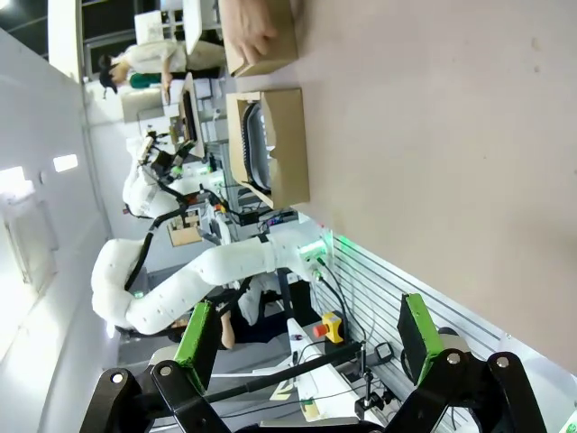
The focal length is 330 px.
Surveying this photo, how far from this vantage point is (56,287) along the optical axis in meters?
2.636

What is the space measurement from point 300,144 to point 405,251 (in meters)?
0.321

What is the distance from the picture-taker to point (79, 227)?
387.6 cm

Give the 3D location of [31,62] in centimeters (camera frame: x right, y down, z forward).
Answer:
(-305.8, -190.9, 266.9)

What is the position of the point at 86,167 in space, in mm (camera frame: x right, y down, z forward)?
(-3444, -957, 4789)

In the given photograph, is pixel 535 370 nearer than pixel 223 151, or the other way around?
pixel 535 370

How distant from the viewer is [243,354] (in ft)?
11.805

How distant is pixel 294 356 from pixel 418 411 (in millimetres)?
1225

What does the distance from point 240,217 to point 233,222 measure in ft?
0.453

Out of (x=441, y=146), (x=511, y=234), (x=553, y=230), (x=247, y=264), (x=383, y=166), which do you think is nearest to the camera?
(x=553, y=230)

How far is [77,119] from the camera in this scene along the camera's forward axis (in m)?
4.615

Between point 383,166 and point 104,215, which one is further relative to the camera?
point 104,215

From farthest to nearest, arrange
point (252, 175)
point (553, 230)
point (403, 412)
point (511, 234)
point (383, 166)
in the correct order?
point (252, 175) > point (383, 166) > point (511, 234) > point (553, 230) > point (403, 412)

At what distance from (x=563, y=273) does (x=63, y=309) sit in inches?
140.61

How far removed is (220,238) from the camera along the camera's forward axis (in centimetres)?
309.3

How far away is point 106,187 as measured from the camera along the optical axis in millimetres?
5493

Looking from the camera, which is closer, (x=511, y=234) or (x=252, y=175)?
(x=511, y=234)

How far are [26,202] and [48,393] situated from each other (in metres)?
1.741

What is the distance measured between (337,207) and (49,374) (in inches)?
106.65

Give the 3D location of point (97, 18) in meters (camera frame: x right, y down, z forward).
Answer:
(-3.602, -3.866, 4.565)

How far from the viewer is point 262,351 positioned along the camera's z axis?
3.607 metres

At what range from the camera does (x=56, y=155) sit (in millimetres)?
3440

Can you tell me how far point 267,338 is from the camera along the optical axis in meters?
3.317
